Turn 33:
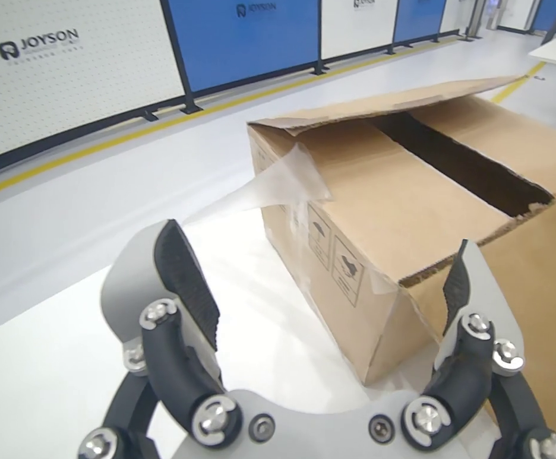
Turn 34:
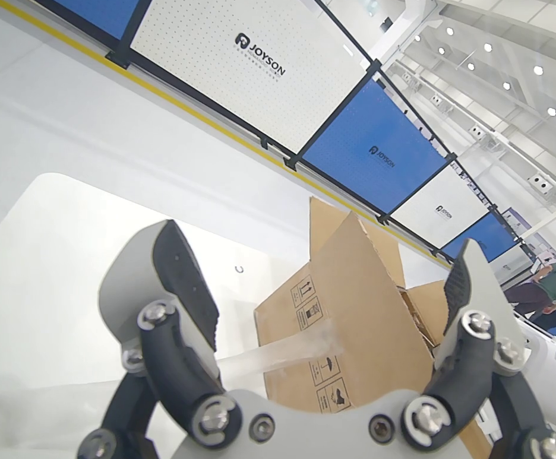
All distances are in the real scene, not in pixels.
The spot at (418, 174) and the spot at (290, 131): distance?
1.535 metres.
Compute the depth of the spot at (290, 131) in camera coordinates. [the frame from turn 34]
2.485 metres.
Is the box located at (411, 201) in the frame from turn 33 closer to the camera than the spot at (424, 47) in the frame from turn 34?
Yes.
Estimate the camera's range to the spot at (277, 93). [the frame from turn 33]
2.523 metres.
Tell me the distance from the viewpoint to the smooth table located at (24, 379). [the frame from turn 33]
0.298 metres.
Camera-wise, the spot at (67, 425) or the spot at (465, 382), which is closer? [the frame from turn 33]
The spot at (465, 382).
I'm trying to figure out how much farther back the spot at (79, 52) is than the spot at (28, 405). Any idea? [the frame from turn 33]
1.472 metres.
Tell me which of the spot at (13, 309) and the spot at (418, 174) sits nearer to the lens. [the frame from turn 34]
The spot at (13, 309).
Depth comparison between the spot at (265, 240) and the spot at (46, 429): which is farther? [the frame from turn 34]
The spot at (265, 240).
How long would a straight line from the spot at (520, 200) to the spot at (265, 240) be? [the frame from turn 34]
6.008 metres.
